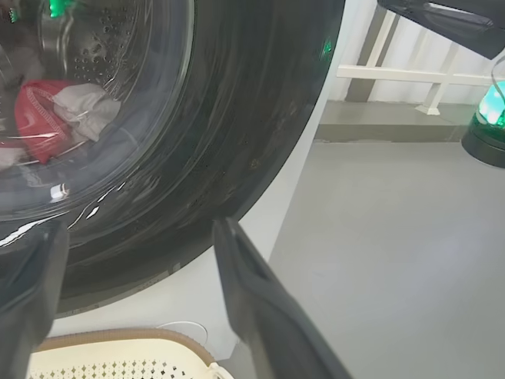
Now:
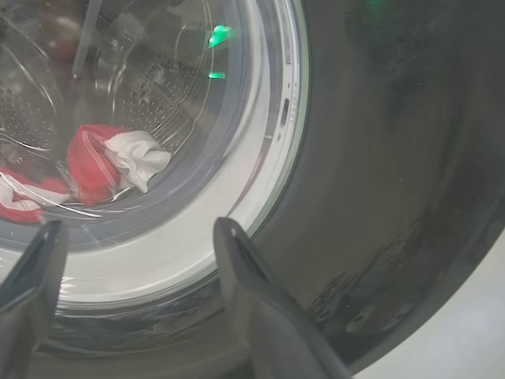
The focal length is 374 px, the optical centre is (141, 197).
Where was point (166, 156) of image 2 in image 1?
[116, 104]
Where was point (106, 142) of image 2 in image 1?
[53, 97]
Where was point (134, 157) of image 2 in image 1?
[84, 110]
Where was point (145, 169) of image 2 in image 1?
[96, 120]
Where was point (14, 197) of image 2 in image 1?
out of view
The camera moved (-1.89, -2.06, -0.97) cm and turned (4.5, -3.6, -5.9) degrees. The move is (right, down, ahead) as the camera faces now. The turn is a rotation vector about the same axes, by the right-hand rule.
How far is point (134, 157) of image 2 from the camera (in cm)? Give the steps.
Same point in image 1: (84, 110)
Lens distortion: small
Corrected for the turn = (84, 110) rotated by (-4.5, 3.6, 5.9) degrees = (116, 137)
Disparity in y = 137 − 157 = -20 px
Pixels from centre = 137 − 197 = -60 px
Depth = (focal length × move down − pixels from centre × move ahead) ÷ disparity = (374 × (-2.06) − (-60) × (-0.97)) ÷ (-20) = (-770.44 − 58.2) ÷ (-20) = -828.64 ÷ (-20) = 41.4 cm
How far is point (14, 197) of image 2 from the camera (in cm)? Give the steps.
Same point in image 1: out of view, so can't triangulate
Depth by eye ≈ 37.6 cm
